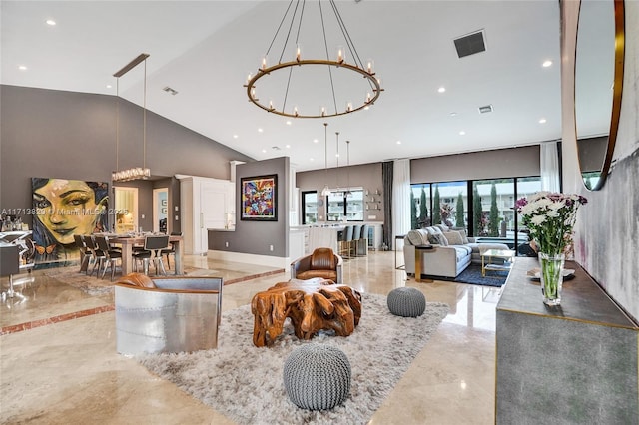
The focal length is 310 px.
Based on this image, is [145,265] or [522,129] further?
[522,129]

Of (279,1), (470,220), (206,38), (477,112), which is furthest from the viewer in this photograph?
(470,220)

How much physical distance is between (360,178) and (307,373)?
9957 millimetres

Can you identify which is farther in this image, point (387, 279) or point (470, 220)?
point (470, 220)

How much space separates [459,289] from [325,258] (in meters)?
2.29

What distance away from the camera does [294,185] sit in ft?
39.0

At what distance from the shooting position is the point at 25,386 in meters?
2.32

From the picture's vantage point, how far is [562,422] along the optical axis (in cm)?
118

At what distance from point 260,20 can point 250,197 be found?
400 cm

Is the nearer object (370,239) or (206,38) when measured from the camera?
(206,38)

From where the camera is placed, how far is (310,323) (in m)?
2.89

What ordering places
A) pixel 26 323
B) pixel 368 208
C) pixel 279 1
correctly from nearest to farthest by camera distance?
1. pixel 26 323
2. pixel 279 1
3. pixel 368 208

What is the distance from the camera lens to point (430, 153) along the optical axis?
9711mm

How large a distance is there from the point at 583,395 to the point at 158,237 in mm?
6220

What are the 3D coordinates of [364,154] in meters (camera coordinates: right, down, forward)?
(1.52, -1.95, 10.33)

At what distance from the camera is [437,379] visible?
7.73 feet

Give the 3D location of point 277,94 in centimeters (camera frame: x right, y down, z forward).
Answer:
(-95, -265, 693)

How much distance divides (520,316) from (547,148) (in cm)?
872

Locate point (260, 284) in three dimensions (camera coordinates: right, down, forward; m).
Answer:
(-1.08, 1.32, 5.63)

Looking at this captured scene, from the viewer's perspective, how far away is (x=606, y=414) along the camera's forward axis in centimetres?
110

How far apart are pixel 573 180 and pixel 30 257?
9.76 m

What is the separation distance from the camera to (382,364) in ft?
8.36

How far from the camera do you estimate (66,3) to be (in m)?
4.25
